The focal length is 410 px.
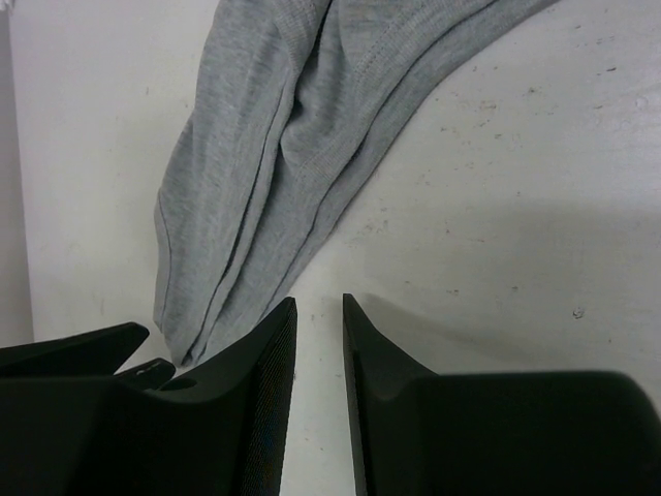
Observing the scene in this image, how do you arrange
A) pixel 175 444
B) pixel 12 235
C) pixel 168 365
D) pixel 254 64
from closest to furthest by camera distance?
pixel 175 444
pixel 254 64
pixel 168 365
pixel 12 235

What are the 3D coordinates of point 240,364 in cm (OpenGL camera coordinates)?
(-2.0, -2.4, -8.8)

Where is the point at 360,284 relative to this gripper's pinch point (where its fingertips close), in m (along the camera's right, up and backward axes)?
(0.016, 0.006, -0.011)

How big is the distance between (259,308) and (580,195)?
147mm

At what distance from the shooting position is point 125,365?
1.070ft

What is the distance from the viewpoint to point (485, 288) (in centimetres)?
12.7

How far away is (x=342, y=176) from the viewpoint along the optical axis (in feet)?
0.527

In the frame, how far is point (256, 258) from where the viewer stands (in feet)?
0.662

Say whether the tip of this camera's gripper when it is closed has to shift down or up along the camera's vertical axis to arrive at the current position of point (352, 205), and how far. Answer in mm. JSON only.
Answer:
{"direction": "up", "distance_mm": 38}

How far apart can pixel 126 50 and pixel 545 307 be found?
1.030ft

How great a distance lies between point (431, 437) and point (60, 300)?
528 millimetres

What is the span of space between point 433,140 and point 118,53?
0.901 ft

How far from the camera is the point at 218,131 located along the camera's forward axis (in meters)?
0.212

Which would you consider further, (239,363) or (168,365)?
(168,365)

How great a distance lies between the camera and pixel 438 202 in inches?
5.33

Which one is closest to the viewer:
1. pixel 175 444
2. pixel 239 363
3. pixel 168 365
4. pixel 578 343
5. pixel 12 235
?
pixel 175 444

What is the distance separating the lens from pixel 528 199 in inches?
4.59

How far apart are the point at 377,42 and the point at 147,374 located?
7.38 inches

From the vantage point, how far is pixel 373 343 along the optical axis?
3.97 inches

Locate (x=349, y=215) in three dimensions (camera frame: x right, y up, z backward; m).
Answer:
(0.007, 0.014, -0.162)

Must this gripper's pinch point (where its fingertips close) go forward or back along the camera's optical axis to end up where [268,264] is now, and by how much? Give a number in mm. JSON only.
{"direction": "forward", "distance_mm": 47}

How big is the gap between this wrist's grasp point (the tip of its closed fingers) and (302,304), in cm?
3.6

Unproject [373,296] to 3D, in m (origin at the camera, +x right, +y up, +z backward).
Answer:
(0.016, -0.017, -0.157)

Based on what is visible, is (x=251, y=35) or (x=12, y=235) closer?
(x=251, y=35)

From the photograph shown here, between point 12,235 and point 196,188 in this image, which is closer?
point 196,188

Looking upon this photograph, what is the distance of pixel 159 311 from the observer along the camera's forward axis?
0.259m
